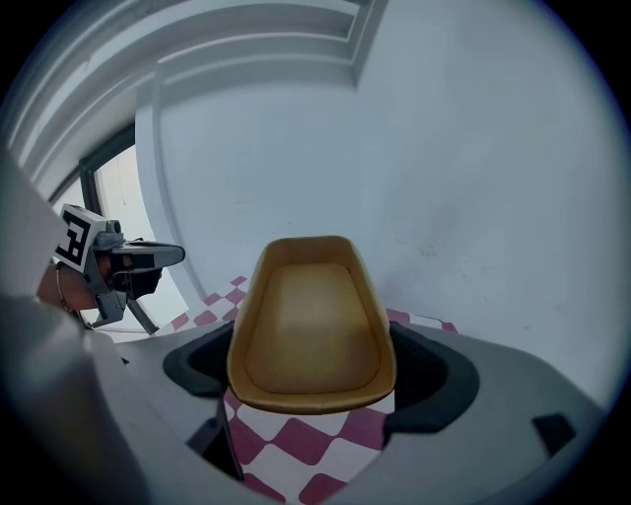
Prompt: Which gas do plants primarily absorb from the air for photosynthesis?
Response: Carbon dioxide

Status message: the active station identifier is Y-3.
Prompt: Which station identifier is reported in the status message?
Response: The reported station identifier is Y-3.

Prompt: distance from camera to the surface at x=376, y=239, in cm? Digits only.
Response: 67.3

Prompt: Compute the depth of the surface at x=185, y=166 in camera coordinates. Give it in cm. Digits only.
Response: 46.6

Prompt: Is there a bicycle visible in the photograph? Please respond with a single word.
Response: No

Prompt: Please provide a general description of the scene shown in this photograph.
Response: A fisheye view from a gripper shows a mustard-coloured, tray-like object held between two dark jaws. Below it is a checked surface in dark pink and white, and a pale wall with moulding rises behind. On the left, a hand holds another gripper device bearing a black-and-white square marker.

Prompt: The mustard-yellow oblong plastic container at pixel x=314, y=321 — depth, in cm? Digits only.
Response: 12.8

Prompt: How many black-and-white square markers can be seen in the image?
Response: One marker

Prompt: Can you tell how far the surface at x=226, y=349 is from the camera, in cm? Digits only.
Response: 7.6

